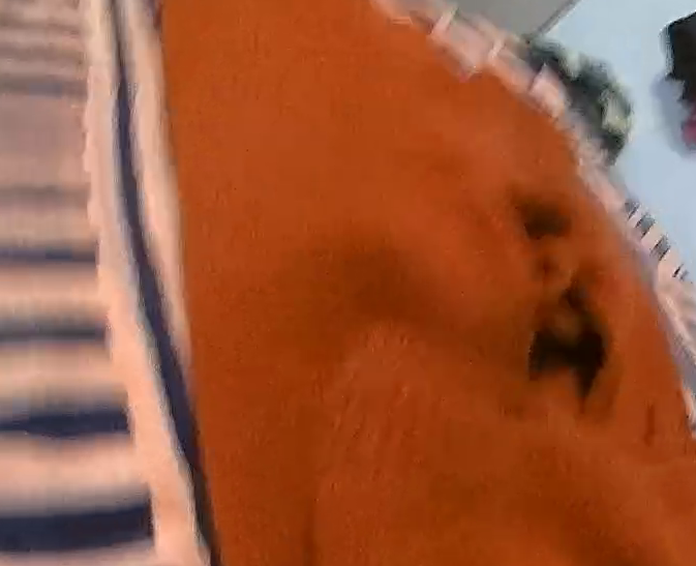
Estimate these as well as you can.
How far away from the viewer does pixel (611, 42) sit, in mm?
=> 1612 mm from the camera.
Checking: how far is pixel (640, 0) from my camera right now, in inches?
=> 60.6 in from the camera.
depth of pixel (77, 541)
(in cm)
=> Roughly 13.1 cm.
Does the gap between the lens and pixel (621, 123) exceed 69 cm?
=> Yes
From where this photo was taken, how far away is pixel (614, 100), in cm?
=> The camera is 153.4 cm from pixel (614, 100).
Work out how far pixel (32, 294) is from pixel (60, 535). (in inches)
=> About 2.8 in.
